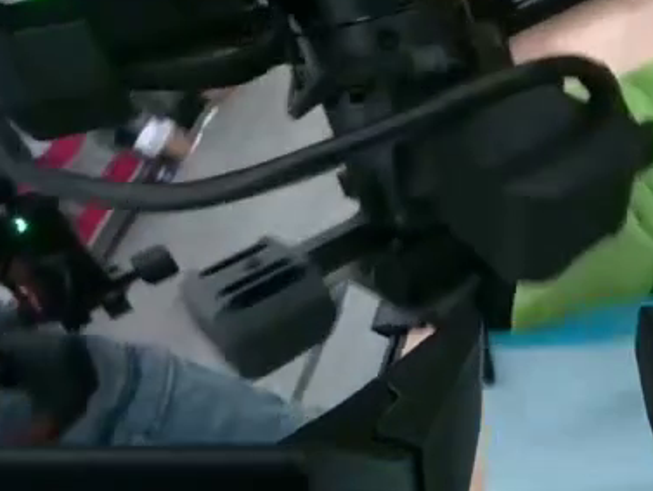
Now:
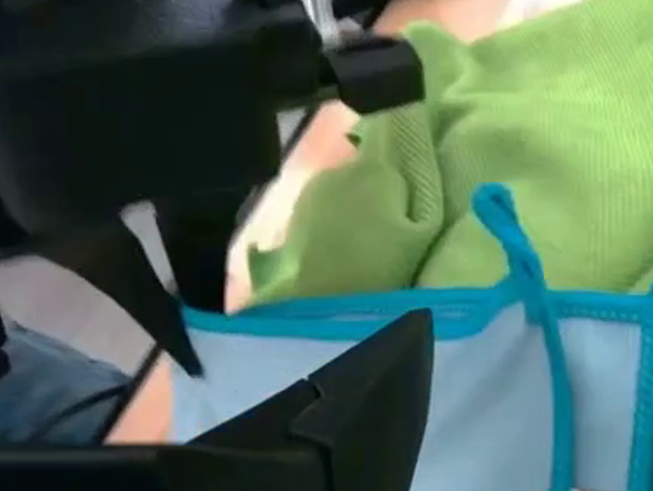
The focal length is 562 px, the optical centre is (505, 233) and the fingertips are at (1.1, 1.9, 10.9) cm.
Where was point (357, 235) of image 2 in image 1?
[617, 258]
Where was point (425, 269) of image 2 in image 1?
out of view
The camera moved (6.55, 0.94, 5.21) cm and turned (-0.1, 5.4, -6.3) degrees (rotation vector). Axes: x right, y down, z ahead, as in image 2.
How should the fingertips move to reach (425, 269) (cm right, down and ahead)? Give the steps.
Match in image 1: out of view, so can't triangulate
Depth by eye ≈ 18.6 cm
Right of the camera = (x − centre x) × depth ÷ focal length = (425 − 505) × 18.6 ÷ 562 = -2.6 cm
Down from the camera = (y − centre y) × depth ÷ focal length = (269 − 233) × 18.6 ÷ 562 = 1.2 cm
Offset = (right, down, depth) − fingertips = (-2.6, 1.2, 18.6) − (1.1, 1.9, 10.9) = (-3.7, -0.7, 7.7) cm
Between the fingers? no
